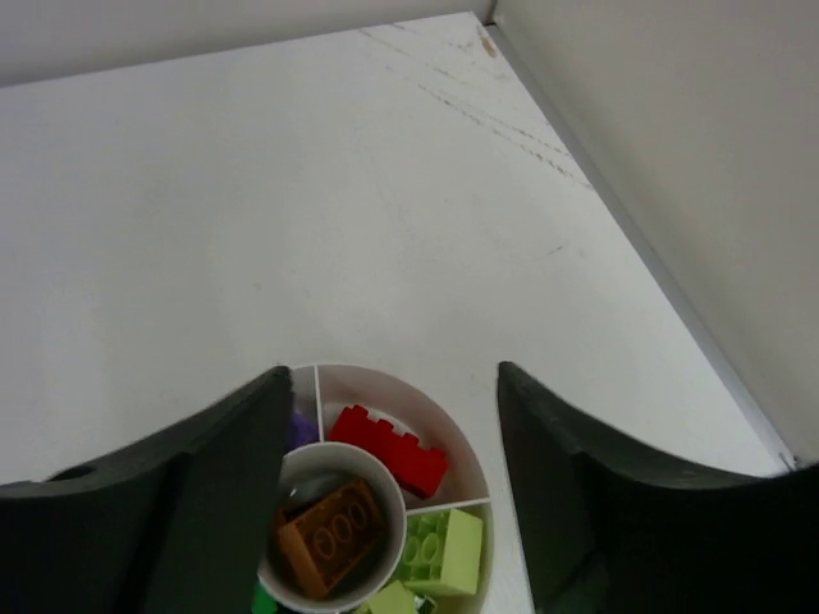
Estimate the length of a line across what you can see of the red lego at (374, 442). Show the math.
Real size ≈ 6.3 cm
Opposite edges: (337, 422), (441, 479)
Apparent size = √((441 − 337)² + (479 − 422)²) = 119 px
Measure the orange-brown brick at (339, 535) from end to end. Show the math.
Real size ≈ 4.3 cm
Opposite edges: (293, 567), (379, 510)
Apparent size = √((379 − 293)² + (567 − 510)²) = 103 px
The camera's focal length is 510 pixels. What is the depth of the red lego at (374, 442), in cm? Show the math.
Depth = focal length × real size ÷ apparent size = 510 × 6.3 ÷ 119 = 27.0 cm
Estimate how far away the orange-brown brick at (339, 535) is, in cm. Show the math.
Depth = focal length × real size ÷ apparent size = 510 × 4.3 ÷ 103 = 21.3 cm
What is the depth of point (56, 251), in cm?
35.6
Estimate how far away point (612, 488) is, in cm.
6.4
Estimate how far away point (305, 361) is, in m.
0.344
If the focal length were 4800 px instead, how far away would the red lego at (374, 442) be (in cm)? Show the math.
Depth = focal length × real size ÷ apparent size = 4800 × 6.3 ÷ 119 = 254.1 cm
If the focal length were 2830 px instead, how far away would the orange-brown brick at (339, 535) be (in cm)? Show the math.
Depth = focal length × real size ÷ apparent size = 2830 × 4.3 ÷ 103 = 118.1 cm
